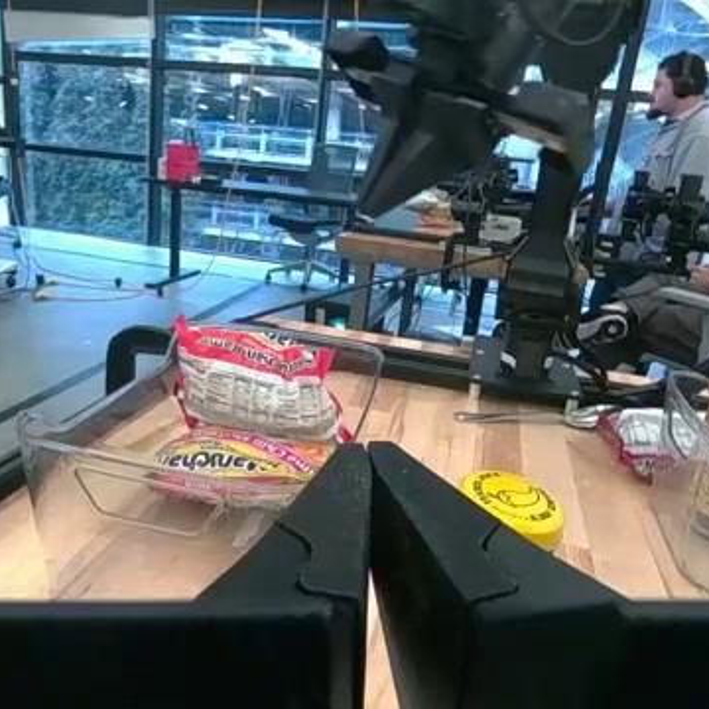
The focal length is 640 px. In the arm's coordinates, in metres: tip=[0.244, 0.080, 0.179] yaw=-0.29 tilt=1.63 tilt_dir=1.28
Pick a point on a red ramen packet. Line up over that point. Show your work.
Red ramen packet: pixel (253, 375)
Spot straight below the gripper: below the picture
Gap right in the picture: about -0.047 m
Gap up in the picture: about 0.338 m
Picture right, in the arm's axes = (cos(yaw), sin(yaw)) = (cos(-0.29), sin(-0.29)) = (0.958, -0.286)
Picture up, in the arm's axes = (-sin(yaw), cos(yaw)) = (0.286, 0.958)
Move = gap right * picture right + gap up * picture up = -0.047 * (0.958, -0.286) + 0.338 * (0.286, 0.958) = (0.052, 0.337) m
Target = tip + move = (0.244, 0.080) + (0.052, 0.337) = (0.296, 0.417) m
Length of the move = sqrt(0.052^2 + 0.337^2) = 0.341 m
Already lined up (within 0.02 m)? 0.341 >= 0.02, so no
